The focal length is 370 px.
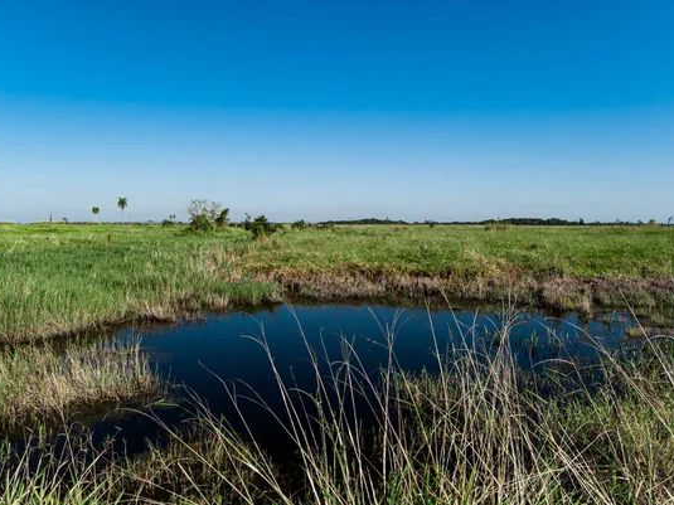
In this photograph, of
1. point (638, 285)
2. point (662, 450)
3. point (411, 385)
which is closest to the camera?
point (662, 450)

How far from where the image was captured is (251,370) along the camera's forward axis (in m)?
8.78

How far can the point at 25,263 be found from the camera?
1576cm

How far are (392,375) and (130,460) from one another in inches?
197

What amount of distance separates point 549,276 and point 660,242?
19.9m

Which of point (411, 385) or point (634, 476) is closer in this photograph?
point (634, 476)

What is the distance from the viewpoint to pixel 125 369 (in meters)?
7.55

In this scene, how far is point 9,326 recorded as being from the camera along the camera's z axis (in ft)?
31.7

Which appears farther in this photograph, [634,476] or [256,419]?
[256,419]

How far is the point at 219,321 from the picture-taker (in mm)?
13102

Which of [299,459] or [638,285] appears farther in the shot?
[638,285]

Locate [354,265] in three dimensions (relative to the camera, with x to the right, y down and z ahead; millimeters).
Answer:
(981, 708, 20737)

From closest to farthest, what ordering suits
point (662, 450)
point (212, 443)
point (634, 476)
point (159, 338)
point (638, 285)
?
point (634, 476), point (662, 450), point (212, 443), point (159, 338), point (638, 285)

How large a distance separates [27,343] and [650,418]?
42.8 feet

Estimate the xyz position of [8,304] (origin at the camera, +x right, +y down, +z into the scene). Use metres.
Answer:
(-8.70, 1.37, 10.06)

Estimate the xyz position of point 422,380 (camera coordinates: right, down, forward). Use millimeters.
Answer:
(1667, 2502, 7259)

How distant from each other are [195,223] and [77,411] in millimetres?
48117

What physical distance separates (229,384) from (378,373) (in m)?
3.23

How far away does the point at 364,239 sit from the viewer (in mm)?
35901

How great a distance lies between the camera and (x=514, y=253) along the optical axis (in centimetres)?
2356

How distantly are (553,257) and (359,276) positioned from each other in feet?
39.5

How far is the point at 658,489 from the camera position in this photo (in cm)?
284

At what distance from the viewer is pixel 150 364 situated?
8864 millimetres
